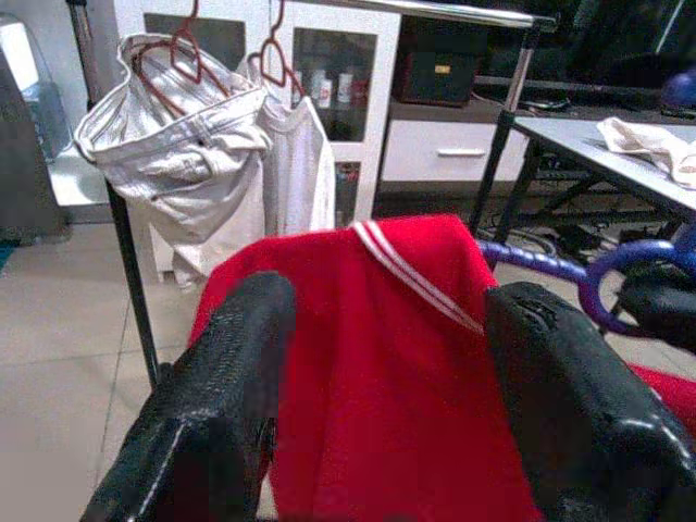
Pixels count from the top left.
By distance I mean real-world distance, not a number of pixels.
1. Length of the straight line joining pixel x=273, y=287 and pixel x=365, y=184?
The actual distance between pixel x=273, y=287 and pixel x=365, y=184 is close to 1.301 m.
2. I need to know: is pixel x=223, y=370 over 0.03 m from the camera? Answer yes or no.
Yes.
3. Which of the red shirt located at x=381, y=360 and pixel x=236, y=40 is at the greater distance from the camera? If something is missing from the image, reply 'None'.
Between the red shirt located at x=381, y=360 and pixel x=236, y=40, the greater distance from the camera belongs to pixel x=236, y=40.
